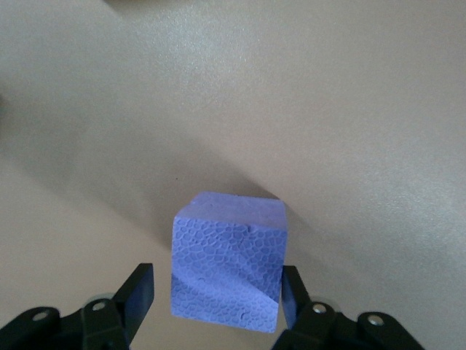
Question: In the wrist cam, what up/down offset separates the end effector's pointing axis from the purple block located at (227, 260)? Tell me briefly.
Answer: It's 21 mm up.

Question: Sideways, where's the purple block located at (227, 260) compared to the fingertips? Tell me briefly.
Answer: From here, 6 mm right.

